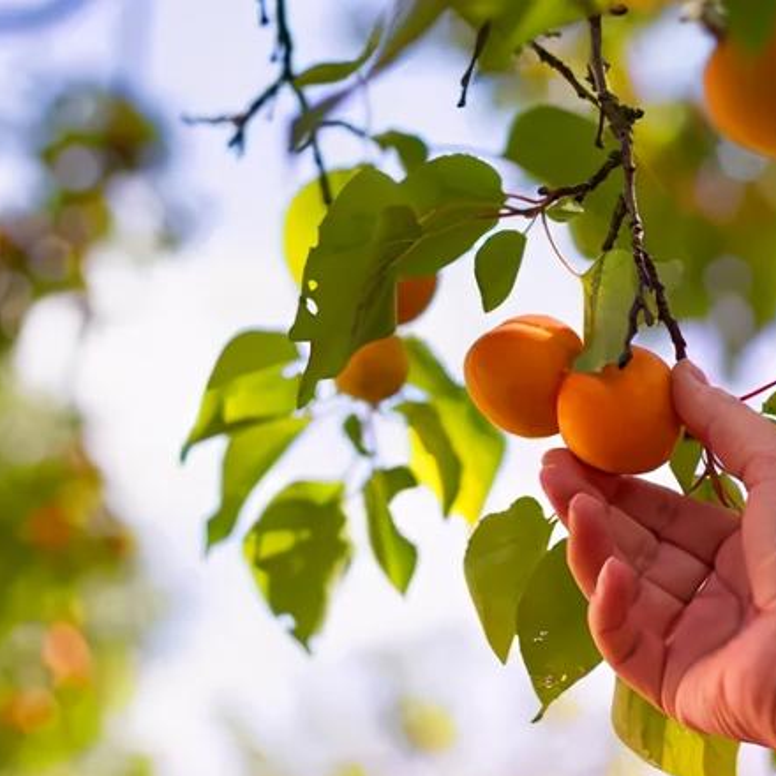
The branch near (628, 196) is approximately 0.8 centimeters in width.
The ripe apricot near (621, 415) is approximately 4.3 centimeters in width.
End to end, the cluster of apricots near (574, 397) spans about 8.7 centimeters.
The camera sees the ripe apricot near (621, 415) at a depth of 76.3 centimeters.
